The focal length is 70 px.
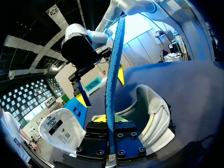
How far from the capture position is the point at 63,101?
12.889 feet

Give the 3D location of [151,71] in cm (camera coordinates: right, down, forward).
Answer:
(25.3, -8.7, 41.6)

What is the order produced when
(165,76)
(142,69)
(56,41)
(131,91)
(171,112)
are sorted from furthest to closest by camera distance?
(56,41) > (142,69) > (131,91) > (165,76) > (171,112)

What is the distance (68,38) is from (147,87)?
0.573ft

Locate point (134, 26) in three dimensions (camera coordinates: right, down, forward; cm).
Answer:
(59.9, -150.1, 137.3)

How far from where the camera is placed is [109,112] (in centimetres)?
7.7

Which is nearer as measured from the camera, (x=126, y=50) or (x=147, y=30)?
(x=147, y=30)

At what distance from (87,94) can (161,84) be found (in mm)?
1672

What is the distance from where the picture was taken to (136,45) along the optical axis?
2002 mm

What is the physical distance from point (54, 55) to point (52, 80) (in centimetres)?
199.3

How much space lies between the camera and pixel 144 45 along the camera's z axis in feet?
6.702

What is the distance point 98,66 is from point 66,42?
208.9cm

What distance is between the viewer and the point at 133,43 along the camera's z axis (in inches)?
77.61

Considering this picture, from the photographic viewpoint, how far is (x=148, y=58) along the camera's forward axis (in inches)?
86.03

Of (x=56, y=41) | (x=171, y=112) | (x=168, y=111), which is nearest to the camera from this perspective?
(x=168, y=111)

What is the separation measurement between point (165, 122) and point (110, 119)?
8.7 centimetres

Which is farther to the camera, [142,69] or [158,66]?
[142,69]

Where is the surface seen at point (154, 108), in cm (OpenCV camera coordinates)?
(5.6, 3.0, 8.1)

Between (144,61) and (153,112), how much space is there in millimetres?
2483

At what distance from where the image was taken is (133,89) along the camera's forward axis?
0.383 metres

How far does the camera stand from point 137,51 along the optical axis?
6.759ft

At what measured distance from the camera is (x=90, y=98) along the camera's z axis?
0.802 metres
